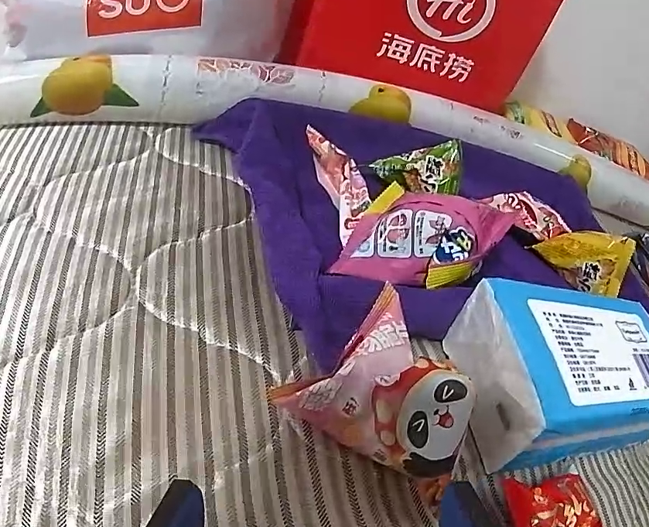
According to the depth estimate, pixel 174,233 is 28.2 centimeters from the camera.
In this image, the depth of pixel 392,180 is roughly 36.5 centimeters.
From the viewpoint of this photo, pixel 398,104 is 39.5 centimeters away.
